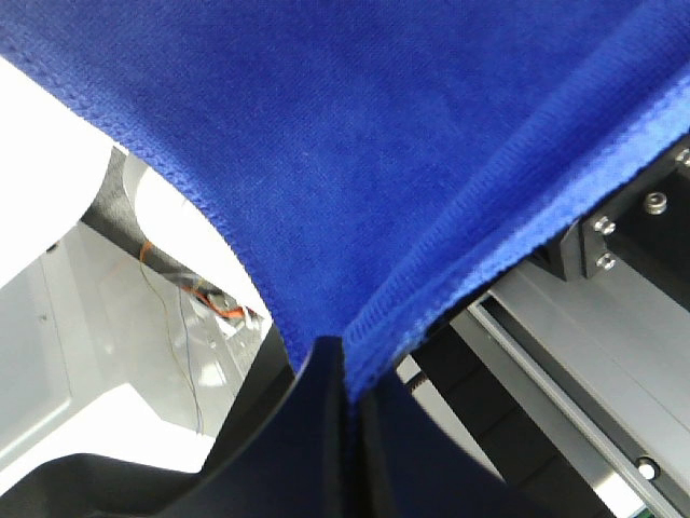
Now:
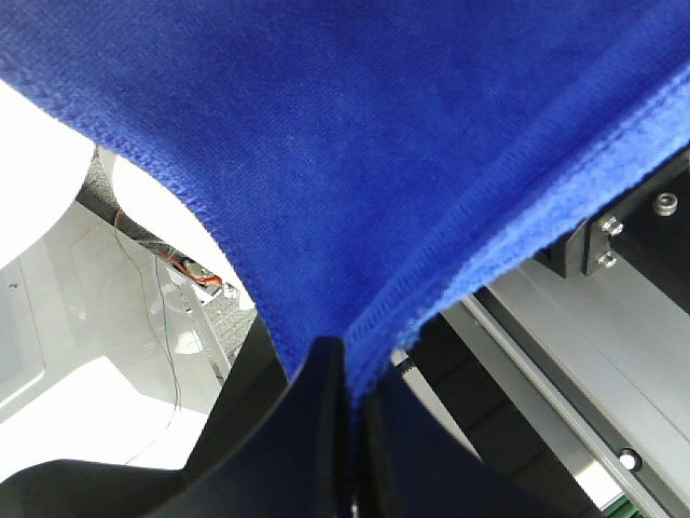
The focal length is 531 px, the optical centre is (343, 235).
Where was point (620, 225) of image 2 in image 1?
[612, 224]
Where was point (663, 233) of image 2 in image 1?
[657, 232]
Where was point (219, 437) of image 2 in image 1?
[233, 442]
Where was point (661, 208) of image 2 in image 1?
[651, 207]
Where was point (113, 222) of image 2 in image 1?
[139, 257]
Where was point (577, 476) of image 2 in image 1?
[596, 488]
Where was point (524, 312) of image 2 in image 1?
[533, 321]
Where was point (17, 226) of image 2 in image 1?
[43, 220]
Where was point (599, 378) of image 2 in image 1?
[610, 383]
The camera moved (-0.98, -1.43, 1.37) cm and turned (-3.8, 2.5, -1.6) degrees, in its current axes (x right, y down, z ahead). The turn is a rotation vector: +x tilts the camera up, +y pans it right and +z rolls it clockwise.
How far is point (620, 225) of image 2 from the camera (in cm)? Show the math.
Same point in image 1: (612, 224)
Lens distortion: small
With the camera's turn undone = (612, 224) rotated by (3.8, -2.5, 1.6) degrees = (585, 196)
Shift in x = 585 − 620 = -35 px
Pixels from centre = 585 − 343 = 242 px
Depth = (focal length × move right − pixels from centre × move ahead) ÷ shift = (531 × (-0.98) − 242 × 1.37) ÷ (-35) = (-520.38 − 331.54) ÷ (-35) = -851.92 ÷ (-35) = 24.3 cm
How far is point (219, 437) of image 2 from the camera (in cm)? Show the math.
Same point in image 1: (233, 442)
Lens distortion: small
With the camera's turn undone = (233, 442) rotated by (3.8, -2.5, 1.6) degrees = (206, 401)
Shift in y = 401 − 437 = -36 px
Pixels from centre = 401 − 235 = 166 px
Depth = (focal length × move down − pixels from centre × move ahead) ÷ shift = (531 × (-1.43) − 166 × 1.37) ÷ (-36) = (-759.33 − 227.42) ÷ (-36) = -986.75 ÷ (-36) = 27.4 cm
